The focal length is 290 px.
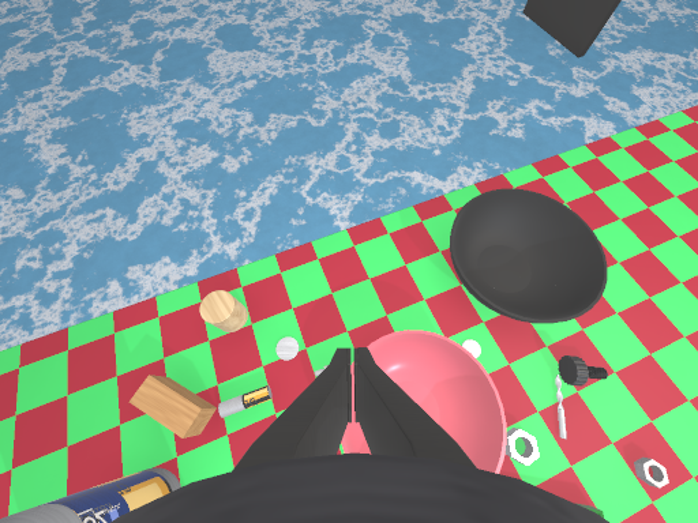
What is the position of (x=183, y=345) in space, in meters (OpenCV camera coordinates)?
(-0.186, 0.094, 0.329)

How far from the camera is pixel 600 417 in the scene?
295mm

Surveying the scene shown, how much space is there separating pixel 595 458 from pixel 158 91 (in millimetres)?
1946

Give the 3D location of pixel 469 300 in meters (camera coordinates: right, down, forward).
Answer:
(0.143, 0.046, 0.348)

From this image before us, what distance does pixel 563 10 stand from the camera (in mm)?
1514

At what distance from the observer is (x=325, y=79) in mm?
1476

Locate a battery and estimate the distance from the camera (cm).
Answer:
(244, 401), 29.1 cm

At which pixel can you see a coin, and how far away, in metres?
[286,349], 0.324 metres

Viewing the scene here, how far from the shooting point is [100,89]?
1.461m

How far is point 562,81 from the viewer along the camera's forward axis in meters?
1.454

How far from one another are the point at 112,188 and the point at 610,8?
2.320 m

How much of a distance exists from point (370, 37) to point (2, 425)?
1996 millimetres

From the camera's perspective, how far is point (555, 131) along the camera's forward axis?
1.306m

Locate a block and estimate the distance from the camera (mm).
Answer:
(173, 406), 272 mm

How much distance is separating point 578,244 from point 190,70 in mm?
1877

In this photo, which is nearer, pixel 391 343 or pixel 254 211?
pixel 391 343

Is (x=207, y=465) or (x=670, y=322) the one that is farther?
(x=670, y=322)

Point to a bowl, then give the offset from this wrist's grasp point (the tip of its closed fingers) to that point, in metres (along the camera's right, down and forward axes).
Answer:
(528, 256), offset (0.223, -0.051, 0.248)

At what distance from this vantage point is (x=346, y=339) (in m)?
0.330

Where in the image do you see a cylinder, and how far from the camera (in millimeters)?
(224, 311), 299 millimeters

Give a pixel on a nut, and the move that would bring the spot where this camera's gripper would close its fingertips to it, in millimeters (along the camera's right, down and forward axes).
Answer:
(529,447), offset (170, 131, 159)

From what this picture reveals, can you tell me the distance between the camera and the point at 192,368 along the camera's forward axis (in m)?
0.319

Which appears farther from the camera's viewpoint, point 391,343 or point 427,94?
point 427,94
